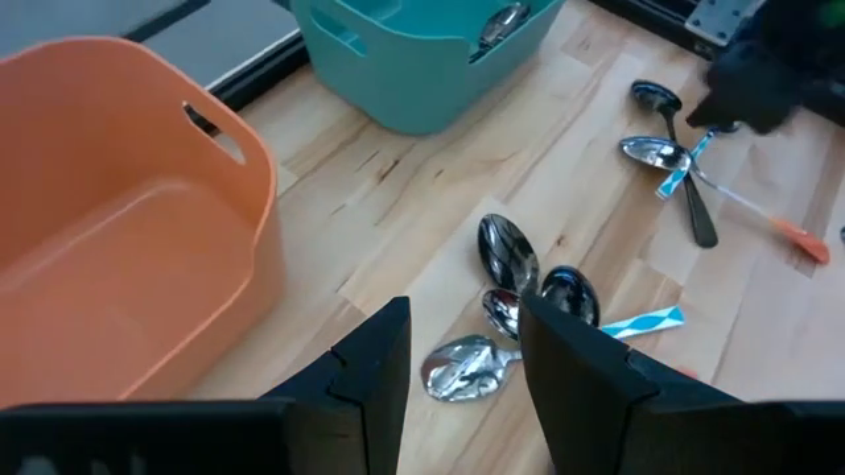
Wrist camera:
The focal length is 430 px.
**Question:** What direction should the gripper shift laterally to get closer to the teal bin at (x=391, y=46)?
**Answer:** left

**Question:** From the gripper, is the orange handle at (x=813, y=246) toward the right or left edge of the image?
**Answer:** right

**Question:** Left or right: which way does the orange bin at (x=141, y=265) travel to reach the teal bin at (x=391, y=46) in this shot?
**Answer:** right

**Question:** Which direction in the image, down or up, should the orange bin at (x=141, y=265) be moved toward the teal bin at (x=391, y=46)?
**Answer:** up

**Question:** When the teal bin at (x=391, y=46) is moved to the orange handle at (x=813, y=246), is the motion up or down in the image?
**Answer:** down

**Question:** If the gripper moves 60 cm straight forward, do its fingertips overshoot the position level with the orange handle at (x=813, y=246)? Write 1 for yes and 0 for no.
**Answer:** 1

